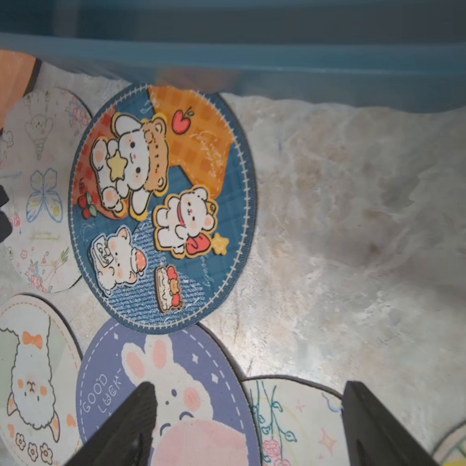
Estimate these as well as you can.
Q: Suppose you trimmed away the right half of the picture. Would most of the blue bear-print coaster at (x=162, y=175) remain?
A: yes
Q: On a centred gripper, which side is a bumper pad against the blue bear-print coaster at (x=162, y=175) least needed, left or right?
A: right
